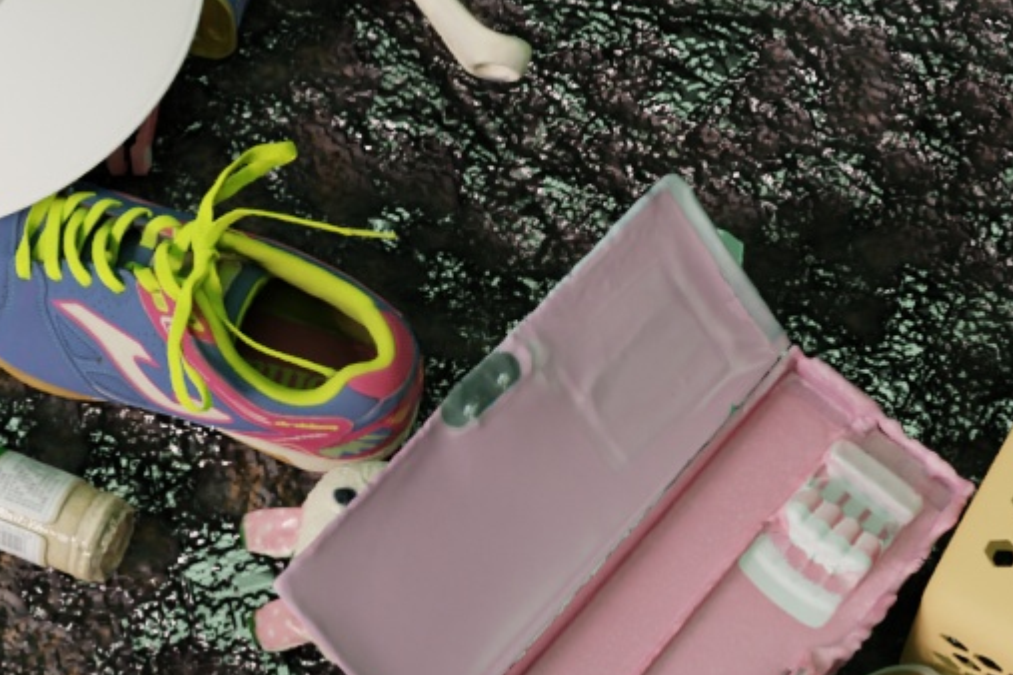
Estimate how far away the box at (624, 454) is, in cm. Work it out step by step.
Endpoints: (765, 302), (464, 617)
True size ≈ 17.9 cm
Size in pixels = √((765 - 464)² + (617 - 302)²) = 436 px
Focal length ≈ 1830 px
Distance from the camera = focal length × true size / size in pixels = 1830 × 17.9 / 436 = 75.1 cm
